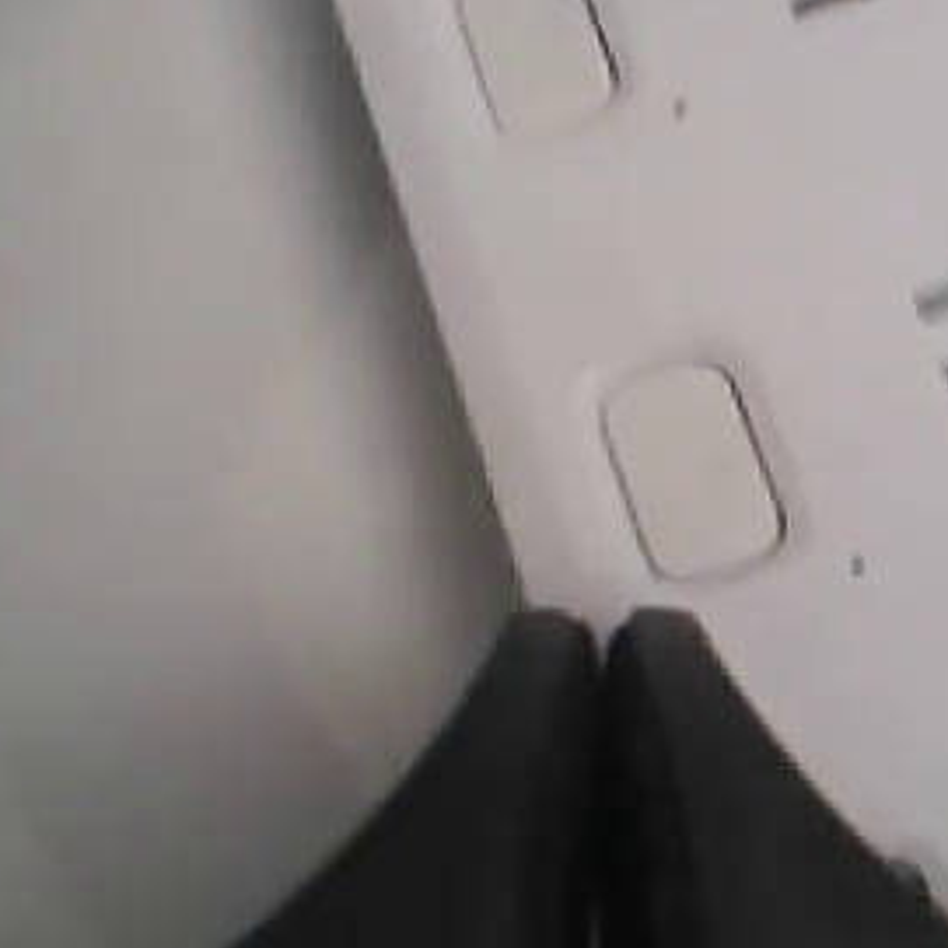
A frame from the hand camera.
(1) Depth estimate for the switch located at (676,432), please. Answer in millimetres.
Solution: 139
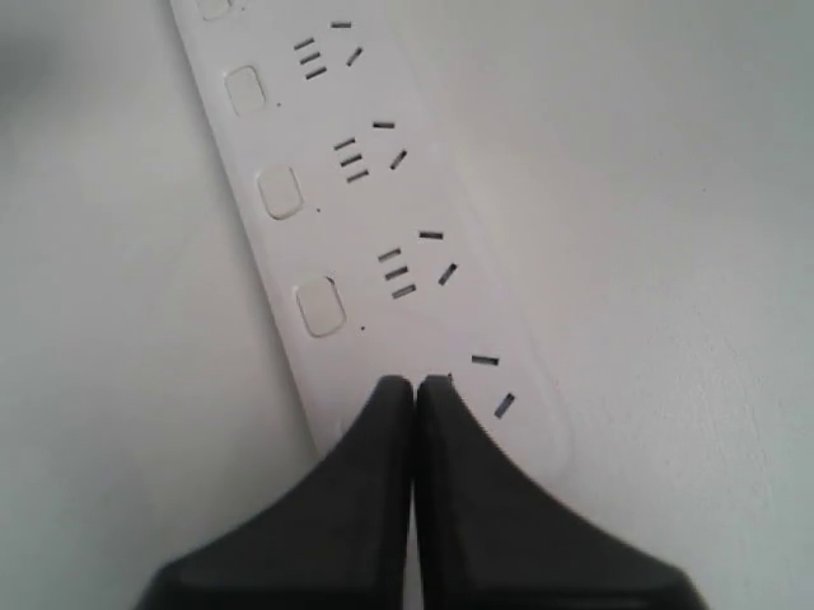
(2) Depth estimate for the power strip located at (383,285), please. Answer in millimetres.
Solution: 193
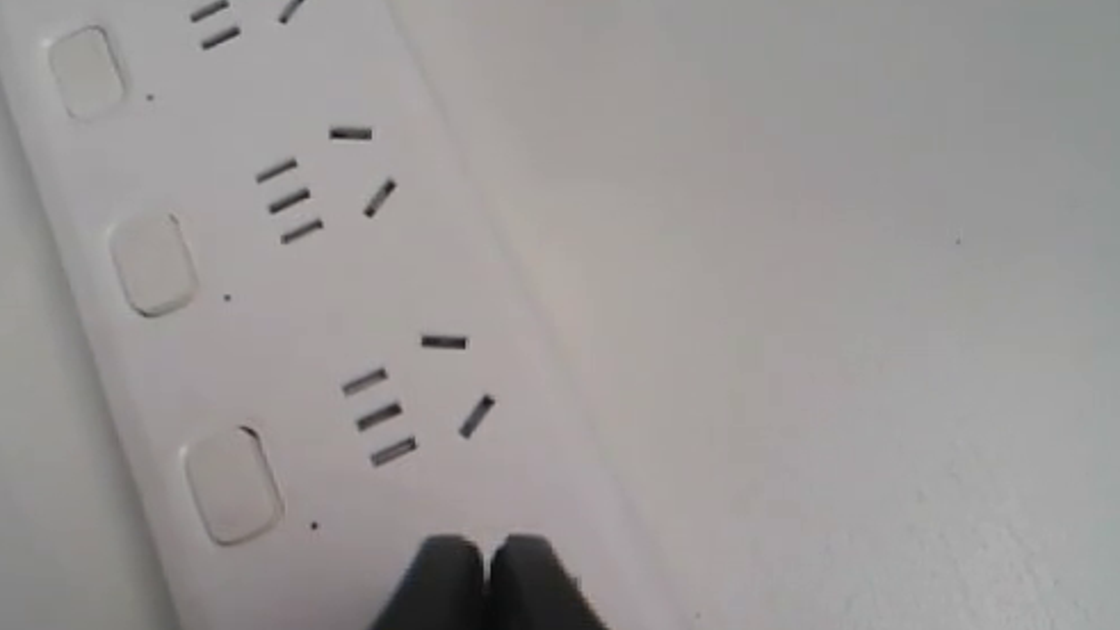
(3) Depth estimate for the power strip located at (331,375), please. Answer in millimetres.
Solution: 183
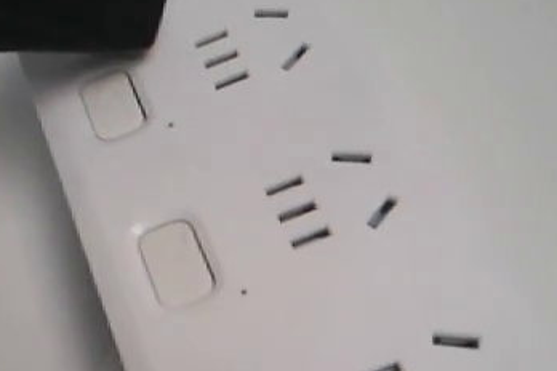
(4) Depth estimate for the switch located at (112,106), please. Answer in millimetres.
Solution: 155
